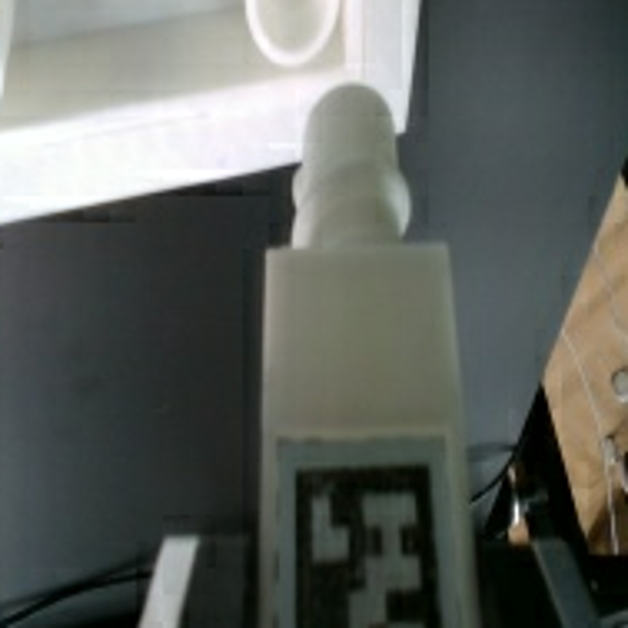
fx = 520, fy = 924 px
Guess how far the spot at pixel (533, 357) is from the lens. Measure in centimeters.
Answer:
38cm
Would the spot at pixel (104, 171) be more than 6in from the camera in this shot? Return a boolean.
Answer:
true
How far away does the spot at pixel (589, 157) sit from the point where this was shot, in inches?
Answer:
11in
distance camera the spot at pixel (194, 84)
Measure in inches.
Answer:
8in
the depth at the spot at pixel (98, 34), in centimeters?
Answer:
20cm
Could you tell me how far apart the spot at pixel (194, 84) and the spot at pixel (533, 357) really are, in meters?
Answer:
0.29m
